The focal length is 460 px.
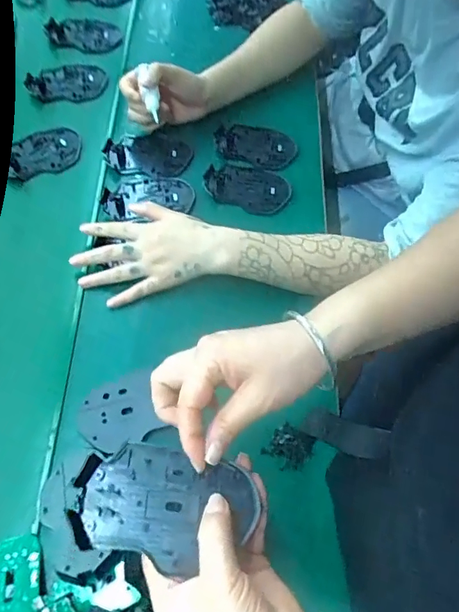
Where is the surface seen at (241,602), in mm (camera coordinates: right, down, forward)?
(6, 160, 250)

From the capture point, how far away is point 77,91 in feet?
2.269

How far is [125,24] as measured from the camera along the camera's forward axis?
2.514ft

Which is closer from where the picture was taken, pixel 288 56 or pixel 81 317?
pixel 81 317

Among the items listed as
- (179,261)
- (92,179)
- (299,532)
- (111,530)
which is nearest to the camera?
(111,530)

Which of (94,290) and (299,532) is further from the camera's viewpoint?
(94,290)

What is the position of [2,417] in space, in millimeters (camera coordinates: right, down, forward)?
(-330, 163, 674)

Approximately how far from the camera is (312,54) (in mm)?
744

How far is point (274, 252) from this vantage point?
540mm

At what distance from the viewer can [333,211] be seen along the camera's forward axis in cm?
83.9

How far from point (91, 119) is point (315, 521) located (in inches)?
23.38

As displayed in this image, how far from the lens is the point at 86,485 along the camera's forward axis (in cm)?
30.3

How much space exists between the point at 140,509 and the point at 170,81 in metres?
0.516

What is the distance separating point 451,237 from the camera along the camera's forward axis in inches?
13.44

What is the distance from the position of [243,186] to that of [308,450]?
0.354 metres

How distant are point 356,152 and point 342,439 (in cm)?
61.2

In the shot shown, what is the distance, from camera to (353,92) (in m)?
0.809

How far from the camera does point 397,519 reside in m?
0.325

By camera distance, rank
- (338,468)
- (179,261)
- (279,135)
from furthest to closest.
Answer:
(279,135), (179,261), (338,468)

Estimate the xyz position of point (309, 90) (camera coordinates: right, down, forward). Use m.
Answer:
(0.131, -0.351, 0.755)

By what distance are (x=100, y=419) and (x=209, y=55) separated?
0.597 m

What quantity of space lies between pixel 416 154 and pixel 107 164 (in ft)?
1.402

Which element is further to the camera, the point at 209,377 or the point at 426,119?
the point at 426,119
